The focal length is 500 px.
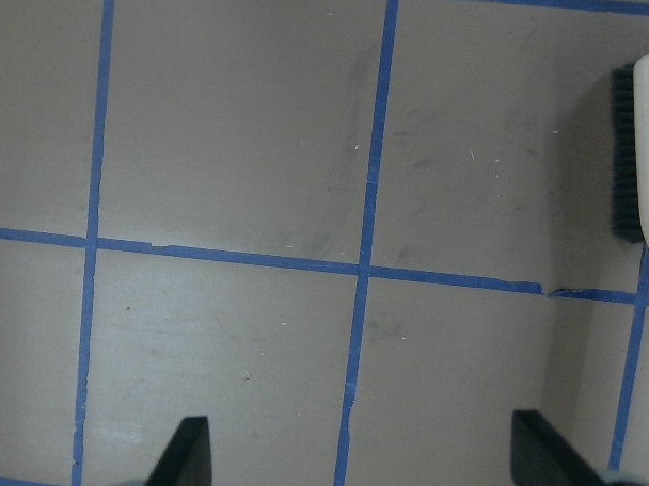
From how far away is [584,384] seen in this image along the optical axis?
0.43 meters

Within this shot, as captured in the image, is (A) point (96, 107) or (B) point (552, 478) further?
(A) point (96, 107)

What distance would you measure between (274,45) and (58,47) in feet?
0.62

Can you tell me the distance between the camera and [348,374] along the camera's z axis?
17.35 inches

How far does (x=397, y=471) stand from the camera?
1.463ft

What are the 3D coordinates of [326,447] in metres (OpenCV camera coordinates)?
(0.001, 0.185, 0.447)

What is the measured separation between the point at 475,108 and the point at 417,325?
192mm

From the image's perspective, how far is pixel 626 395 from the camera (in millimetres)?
431

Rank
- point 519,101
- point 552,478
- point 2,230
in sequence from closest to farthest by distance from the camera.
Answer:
point 552,478 < point 519,101 < point 2,230

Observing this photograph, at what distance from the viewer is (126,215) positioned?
43.8cm

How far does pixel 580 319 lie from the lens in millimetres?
428

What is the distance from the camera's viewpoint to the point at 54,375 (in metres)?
0.45

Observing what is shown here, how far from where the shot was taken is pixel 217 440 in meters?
0.45

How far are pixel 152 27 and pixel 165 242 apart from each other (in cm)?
18.5

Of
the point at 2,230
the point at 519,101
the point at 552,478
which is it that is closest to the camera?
the point at 552,478

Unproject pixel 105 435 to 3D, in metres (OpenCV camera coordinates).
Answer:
(-0.203, 0.179, 0.455)

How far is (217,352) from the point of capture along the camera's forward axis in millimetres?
444

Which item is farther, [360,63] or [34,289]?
[34,289]

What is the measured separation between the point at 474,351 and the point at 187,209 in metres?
0.28

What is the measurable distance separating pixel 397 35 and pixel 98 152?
0.28m

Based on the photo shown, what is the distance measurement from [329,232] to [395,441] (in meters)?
0.20

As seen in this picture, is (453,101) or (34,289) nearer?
(453,101)

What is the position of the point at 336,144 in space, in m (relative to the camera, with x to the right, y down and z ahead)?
(0.010, -0.084, 0.425)
